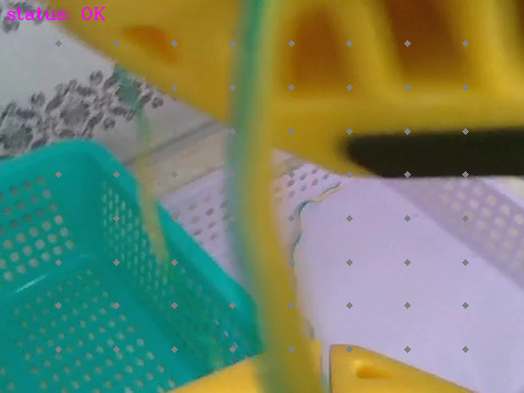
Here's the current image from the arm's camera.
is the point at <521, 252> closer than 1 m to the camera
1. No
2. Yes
2. Yes

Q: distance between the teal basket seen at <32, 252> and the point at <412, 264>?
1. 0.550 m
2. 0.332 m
2. 0.332 m

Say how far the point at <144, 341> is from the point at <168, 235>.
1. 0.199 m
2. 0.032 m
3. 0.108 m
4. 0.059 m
3. 0.108 m

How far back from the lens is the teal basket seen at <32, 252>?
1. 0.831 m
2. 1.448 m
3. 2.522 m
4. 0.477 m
4. 0.477 m

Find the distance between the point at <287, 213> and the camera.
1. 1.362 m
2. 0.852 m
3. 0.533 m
3. 0.533 m

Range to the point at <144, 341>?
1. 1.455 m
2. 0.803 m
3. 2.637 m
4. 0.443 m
4. 0.443 m

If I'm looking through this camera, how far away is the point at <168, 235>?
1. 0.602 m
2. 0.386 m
2. 0.386 m

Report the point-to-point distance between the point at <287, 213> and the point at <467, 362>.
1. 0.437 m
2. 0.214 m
2. 0.214 m

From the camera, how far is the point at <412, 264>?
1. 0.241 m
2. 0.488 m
2. 0.488 m

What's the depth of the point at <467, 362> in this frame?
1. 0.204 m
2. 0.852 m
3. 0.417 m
3. 0.417 m

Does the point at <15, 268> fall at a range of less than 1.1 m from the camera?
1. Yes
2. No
1. Yes

